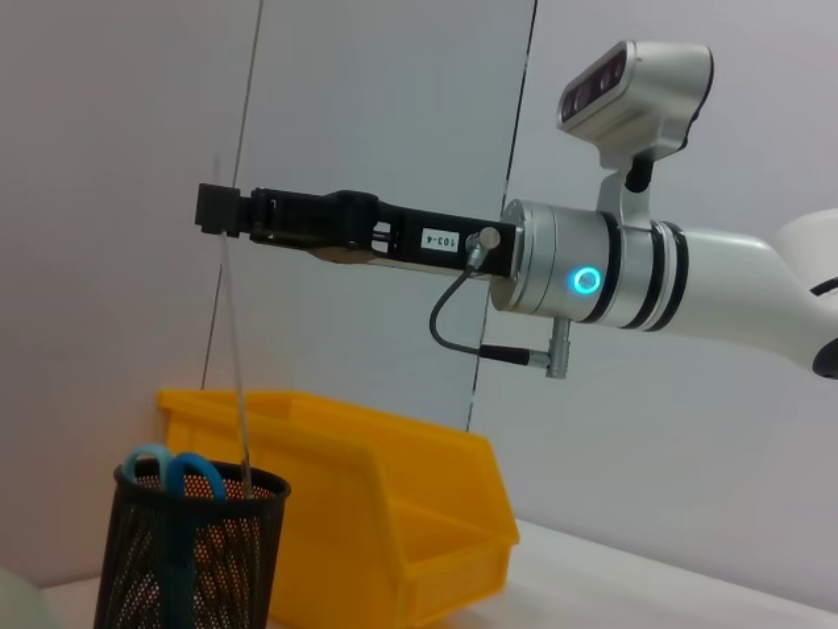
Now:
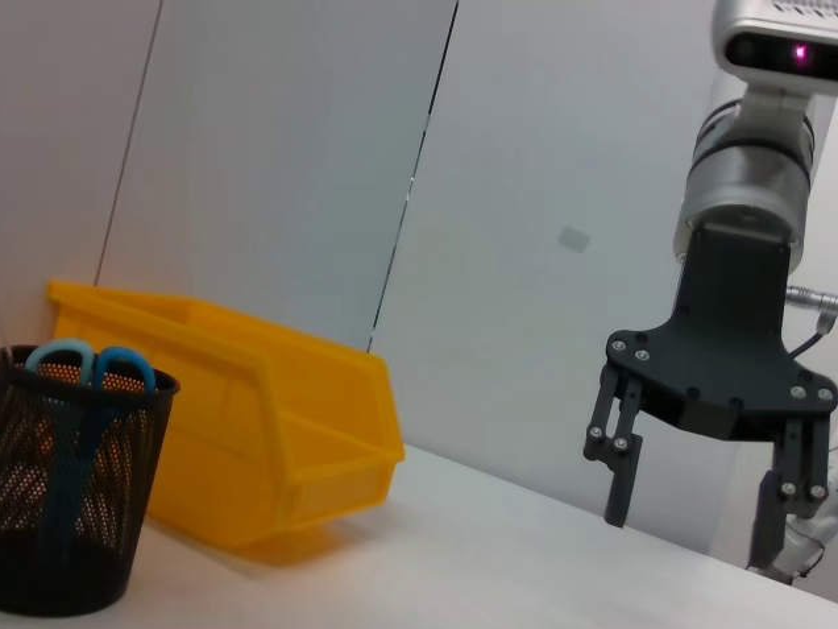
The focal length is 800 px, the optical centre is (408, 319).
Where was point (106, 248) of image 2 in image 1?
[209, 352]
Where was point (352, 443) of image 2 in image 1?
[464, 528]
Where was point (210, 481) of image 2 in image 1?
[326, 581]
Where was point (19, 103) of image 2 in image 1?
[121, 225]
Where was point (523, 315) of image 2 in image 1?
[627, 376]
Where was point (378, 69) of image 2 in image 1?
[454, 147]
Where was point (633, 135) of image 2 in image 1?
[722, 180]
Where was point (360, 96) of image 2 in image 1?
[438, 176]
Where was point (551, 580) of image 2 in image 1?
out of view
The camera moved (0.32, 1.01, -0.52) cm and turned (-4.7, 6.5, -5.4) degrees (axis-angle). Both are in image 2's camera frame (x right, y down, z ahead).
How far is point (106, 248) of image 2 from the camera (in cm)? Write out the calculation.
In image 1: (209, 352)
Lens distortion: small
Corrected for the turn = (209, 352) rotated by (4.7, -6.5, 5.4) degrees = (110, 262)
Disparity in y = 262 - 248 = 14 px
Pixels from centre = 262 - 319 = -57 px
Depth = (focal length * move down - pixels from centre * move ahead) / disparity = (800 * 1.01 - (-57) * (-0.52)) / 14 = (808 - 29.64) / 14 = 778.36 / 14 = 55.6 cm
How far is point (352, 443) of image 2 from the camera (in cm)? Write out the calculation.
In image 1: (464, 528)
Lens distortion: small
Corrected for the turn = (464, 528) rotated by (4.7, -6.5, 5.4) degrees = (357, 459)
Disparity in y = 459 - 443 = 16 px
Pixels from centre = 459 - 319 = 140 px
Depth = (focal length * move down - pixels from centre * move ahead) / disparity = (800 * 1.01 - 140 * (-0.52)) / 16 = (808 - (-72.8)) / 16 = 880.8 / 16 = 55.0 cm
